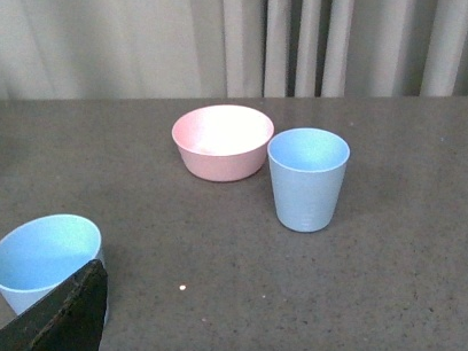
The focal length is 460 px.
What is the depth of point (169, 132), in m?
0.628
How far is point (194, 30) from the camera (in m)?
0.660
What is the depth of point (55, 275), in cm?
37.0
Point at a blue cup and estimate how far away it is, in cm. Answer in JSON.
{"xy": [307, 157], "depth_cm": 47.1}
